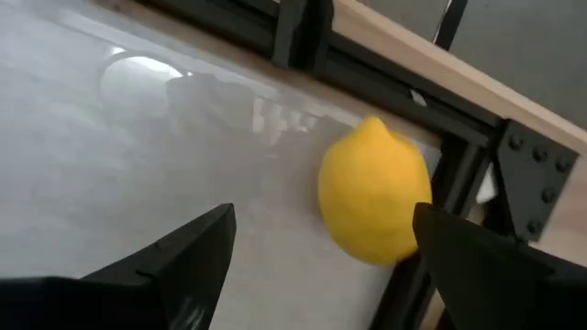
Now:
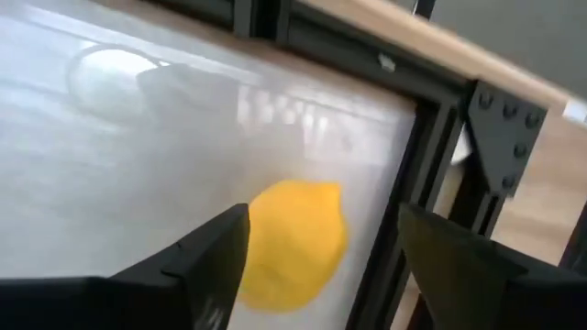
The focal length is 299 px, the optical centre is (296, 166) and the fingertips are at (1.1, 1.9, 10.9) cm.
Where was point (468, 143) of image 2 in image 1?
[494, 184]
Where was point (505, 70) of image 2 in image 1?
[538, 112]
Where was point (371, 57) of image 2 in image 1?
[403, 91]
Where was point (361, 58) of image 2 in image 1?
[393, 91]
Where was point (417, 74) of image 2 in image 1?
[448, 111]
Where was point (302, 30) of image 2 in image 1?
[336, 61]
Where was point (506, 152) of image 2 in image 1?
[534, 195]
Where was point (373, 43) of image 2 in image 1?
[407, 79]
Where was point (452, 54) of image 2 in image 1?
[485, 93]
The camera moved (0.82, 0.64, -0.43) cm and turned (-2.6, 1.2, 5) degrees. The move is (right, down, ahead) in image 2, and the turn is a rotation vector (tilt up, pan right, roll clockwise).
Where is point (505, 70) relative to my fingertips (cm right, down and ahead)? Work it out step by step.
In image 1: (538, 112)
Lens distortion: small
Without the rotation = (538, 112) rotated by (2.6, -1.2, -5) degrees = (524, 78)
Disparity in x = 524 − 505 = 19 px
Pixels from centre = 524 − 296 = 228 px
Depth = (focal length × move right − pixels from centre × move ahead) / disparity = (299 × 0.82 − 228 × (-0.43)) / 19 = (245.18 − (-98.04)) / 19 = 343.22 / 19 = 18.1 cm
Right of the camera ≈ 12.9 cm
Down from the camera ≈ -5.9 cm
From the fingertips = (right, down, depth) − fingertips = (12.9, -5.9, 18.1) − (1.1, 1.9, 10.9) = (11.8, -7.8, 7.2) cm
Would closing now pinch that exact spot? no
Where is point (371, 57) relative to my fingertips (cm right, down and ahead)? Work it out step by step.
In image 1: (403, 91)
Lens distortion: small
Without the rotation = (403, 91) rotated by (2.6, -1.2, -5) degrees = (390, 68)
Disparity in x = 390 − 371 = 19 px
Pixels from centre = 390 − 296 = 94 px
Depth = (focal length × move right − pixels from centre × move ahead) / disparity = (299 × 0.82 − 94 × (-0.43)) / 19 = (245.18 − (-40.42)) / 19 = 285.6 / 19 = 15.0 cm
Right of the camera = (x − centre x) × depth / focal length = (371 − 296) × 15.0 / 299 = 3.8 cm
Down from the camera = (y − centre y) × depth / focal length = (57 − 166) × 15.0 / 299 = -5.5 cm
From the fingertips = (right, down, depth) − fingertips = (3.8, -5.5, 15.0) − (1.1, 1.9, 10.9) = (2.7, -7.4, 4.1) cm
Would closing now pinch that exact spot? no
